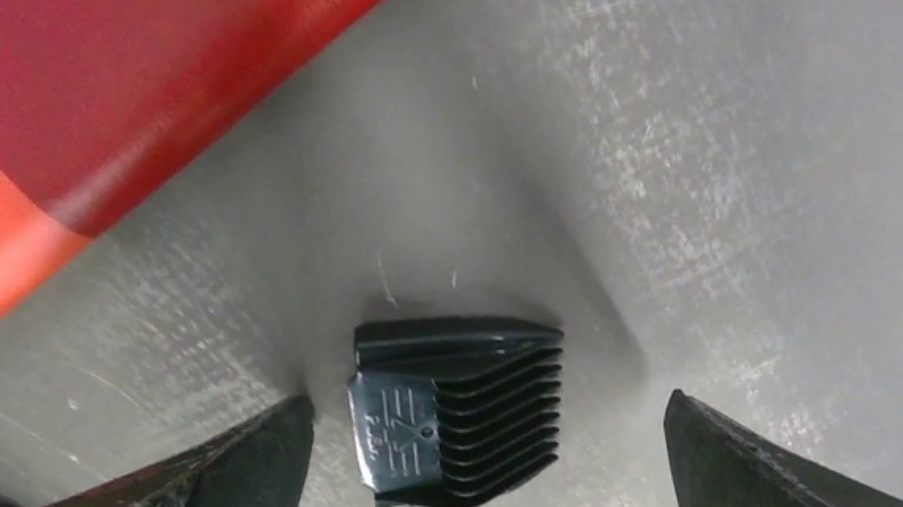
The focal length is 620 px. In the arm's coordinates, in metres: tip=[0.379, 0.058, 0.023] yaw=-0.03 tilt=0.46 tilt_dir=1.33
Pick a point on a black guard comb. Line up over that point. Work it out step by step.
Black guard comb: pixel (457, 394)
Where the gripper would land: (488, 408)
Error right in the picture: about -0.007 m
Error up in the picture: about 0.009 m
Picture right, in the arm's axes = (cos(yaw), sin(yaw)) = (cos(-0.03), sin(-0.03)) = (1.000, -0.030)
Picture up, in the arm's axes = (-sin(yaw), cos(yaw)) = (0.030, 1.000)
Move = error right * picture right + error up * picture up = -0.007 * (1.000, -0.030) + 0.009 * (0.030, 1.000) = (-0.007, 0.009) m
New position = tip + move = (0.379, 0.058) + (-0.007, 0.009) = (0.372, 0.067) m
Length of the move = sqrt((-0.007)^2 + 0.009^2) = 0.011 m
Lined up to begin with (within 0.02 m)? 0.011 < 0.02, so yes
